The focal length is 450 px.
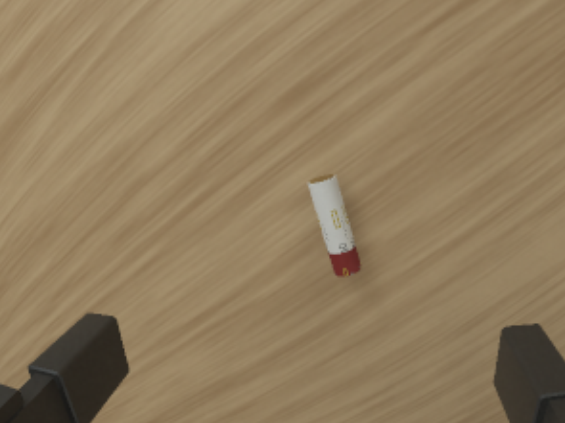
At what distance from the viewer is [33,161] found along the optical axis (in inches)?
9.96

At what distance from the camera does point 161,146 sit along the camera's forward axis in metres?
0.235

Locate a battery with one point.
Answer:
(334, 224)

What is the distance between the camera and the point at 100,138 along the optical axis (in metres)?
0.240

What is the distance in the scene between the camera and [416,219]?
0.224 meters

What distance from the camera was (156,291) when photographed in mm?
262

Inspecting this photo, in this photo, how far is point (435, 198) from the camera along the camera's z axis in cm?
21.9

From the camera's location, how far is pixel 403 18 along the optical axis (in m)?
0.196

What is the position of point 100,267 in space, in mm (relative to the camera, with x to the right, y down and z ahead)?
(-112, 35, 265)

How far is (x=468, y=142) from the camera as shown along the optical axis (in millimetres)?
208
